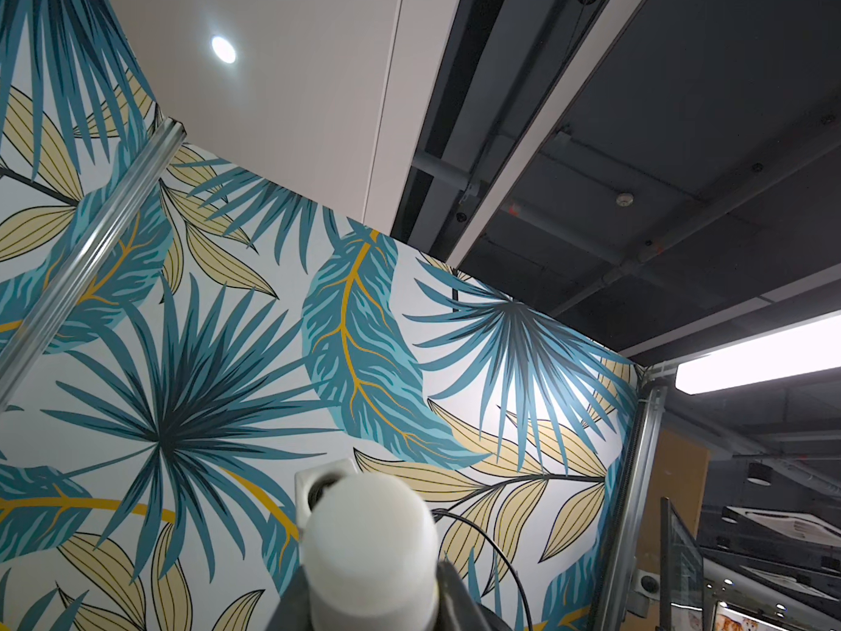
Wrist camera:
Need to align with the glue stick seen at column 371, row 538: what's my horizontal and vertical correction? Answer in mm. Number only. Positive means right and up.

[0, 34]

